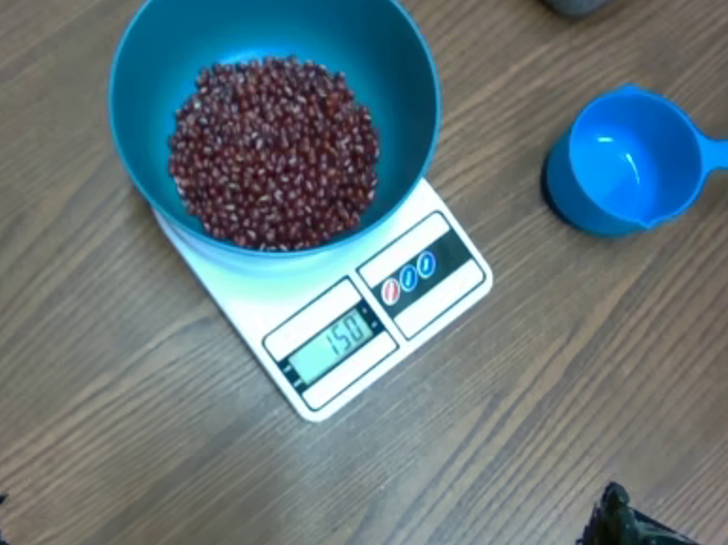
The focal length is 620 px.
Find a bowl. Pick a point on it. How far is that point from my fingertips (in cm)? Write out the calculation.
Where the fingertips would meet: at (296, 531), depth: about 9.5 cm
Bowl: at (327, 19), depth: about 35.3 cm
Ahead = object depth - fingertip depth = 35.3 - 9.5 = 25.8 cm
Right of the fingertips: about 1.5 cm
Down from the fingertips: about -20.4 cm
Distance = sqrt(ahead^2 + right^2 + down^2) = sqrt(25.8^2 + 1.5^2 + (-20.4)^2) = 32.9 cm
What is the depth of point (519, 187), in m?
0.418
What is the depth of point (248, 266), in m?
0.370
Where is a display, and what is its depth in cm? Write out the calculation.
Position in the image: (334, 342)
Edge pixels: (296, 372), (365, 320)
Apparent span = sqrt((365 - 296)^2 + (372 - 320)^2) = 86 px
Real span: about 5.3 cm
Distance from the camera = focal length * real span / apparent span = 620 * 5.3 / 86 = 38.2 cm
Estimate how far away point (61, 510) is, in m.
0.364
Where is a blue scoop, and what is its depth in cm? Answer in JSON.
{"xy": [632, 161], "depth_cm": 41.5}
